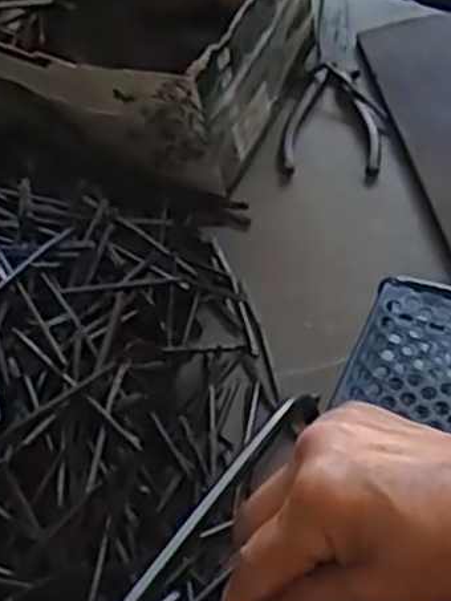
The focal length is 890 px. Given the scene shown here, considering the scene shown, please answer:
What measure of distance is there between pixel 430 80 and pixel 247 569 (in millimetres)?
470

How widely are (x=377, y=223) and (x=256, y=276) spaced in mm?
92

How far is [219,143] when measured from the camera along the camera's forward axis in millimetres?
601

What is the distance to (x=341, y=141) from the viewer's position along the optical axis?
655 millimetres

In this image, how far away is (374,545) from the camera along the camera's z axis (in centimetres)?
29.5

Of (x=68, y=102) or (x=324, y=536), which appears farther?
(x=68, y=102)

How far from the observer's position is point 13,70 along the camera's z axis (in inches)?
23.72

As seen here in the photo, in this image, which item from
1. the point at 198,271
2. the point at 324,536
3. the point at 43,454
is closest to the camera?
the point at 324,536

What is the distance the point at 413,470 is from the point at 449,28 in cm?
50.1

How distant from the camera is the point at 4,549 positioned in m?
0.459

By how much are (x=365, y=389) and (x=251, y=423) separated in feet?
0.356

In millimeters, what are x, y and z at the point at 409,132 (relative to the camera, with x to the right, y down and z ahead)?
(133, -121, 646)

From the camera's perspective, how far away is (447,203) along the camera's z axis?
1.967 ft

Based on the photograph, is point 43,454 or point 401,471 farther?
point 43,454

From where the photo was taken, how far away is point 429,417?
0.439 m

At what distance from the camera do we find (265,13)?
59.6 cm

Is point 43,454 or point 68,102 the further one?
point 68,102

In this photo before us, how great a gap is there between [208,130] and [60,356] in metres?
0.189

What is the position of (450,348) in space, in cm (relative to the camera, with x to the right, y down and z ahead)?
(11.8, 2.5, 45.9)

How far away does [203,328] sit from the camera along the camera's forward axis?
579mm

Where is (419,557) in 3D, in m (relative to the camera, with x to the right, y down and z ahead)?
(0.066, 0.087, 0.293)

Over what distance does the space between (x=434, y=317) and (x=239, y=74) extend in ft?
0.714

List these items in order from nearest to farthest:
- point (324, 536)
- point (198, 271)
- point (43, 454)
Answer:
point (324, 536)
point (43, 454)
point (198, 271)
